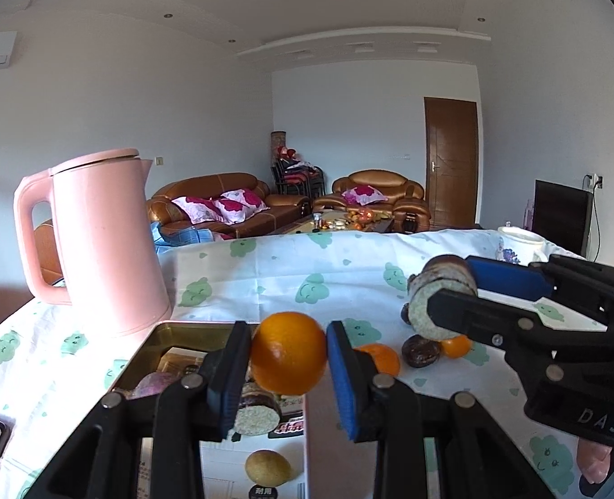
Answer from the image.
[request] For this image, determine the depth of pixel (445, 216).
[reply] 4.04 m
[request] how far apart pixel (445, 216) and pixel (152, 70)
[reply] 4.53 m
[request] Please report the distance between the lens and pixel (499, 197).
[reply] 3.05 m
